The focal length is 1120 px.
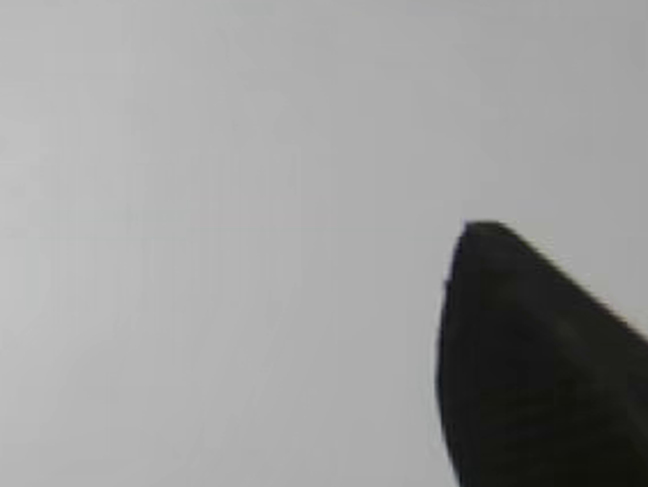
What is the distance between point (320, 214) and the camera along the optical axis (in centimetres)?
40.2

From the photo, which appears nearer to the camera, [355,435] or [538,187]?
[355,435]

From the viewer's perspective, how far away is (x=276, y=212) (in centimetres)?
39.8

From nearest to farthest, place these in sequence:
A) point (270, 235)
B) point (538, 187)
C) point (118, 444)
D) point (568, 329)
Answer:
1. point (568, 329)
2. point (118, 444)
3. point (270, 235)
4. point (538, 187)

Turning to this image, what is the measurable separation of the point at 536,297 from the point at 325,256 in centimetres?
29.1

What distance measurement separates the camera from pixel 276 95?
1.372ft

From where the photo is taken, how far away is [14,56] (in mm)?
401

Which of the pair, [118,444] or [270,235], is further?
[270,235]

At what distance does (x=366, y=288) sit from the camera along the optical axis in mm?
394

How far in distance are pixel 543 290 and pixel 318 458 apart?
0.879 feet

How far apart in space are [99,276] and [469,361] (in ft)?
0.891

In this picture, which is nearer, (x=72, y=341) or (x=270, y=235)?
(x=72, y=341)

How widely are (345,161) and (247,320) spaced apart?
0.073m

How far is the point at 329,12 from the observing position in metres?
0.440

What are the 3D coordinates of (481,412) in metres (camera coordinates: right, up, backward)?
(0.015, -0.016, -0.115)

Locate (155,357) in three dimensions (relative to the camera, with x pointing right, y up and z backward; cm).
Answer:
(-5.4, -3.6, -36.7)

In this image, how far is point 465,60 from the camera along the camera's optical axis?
17.50 inches

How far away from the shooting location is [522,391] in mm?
104

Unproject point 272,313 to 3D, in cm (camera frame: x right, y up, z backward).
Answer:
(-1.7, -2.3, -38.2)

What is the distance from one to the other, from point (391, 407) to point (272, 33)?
5.81 inches

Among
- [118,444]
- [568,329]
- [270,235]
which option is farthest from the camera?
[270,235]

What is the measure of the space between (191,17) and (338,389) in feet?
0.496

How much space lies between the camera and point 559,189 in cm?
42.8
